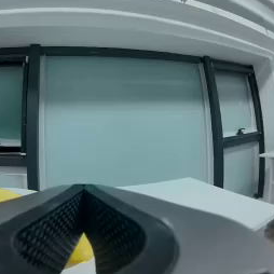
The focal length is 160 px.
camera to the table at column 196, row 193 distance pls
a. 802 millimeters
b. 1242 millimeters
Answer: a
Is pixel column 160, row 37 located more distant from the camera compared to pixel column 143, row 189?
a. No
b. Yes
Answer: b
Let me check the distance from the table at column 196, row 193 to pixel column 2, row 141.
a. 1292 millimeters
b. 1834 millimeters
Answer: a
I'm checking: pixel column 66, row 180 further than 3000 millimeters from the camera?
a. No
b. Yes
Answer: a
Camera distance of pixel column 2, row 106?
a. 8391 millimeters
b. 907 millimeters
c. 3997 millimeters
d. 1904 millimeters
Answer: b
Compute the depth of pixel column 73, row 140 in camera coordinates.
a. 4234 millimeters
b. 2156 millimeters
c. 559 millimeters
d. 1098 millimeters
Answer: d
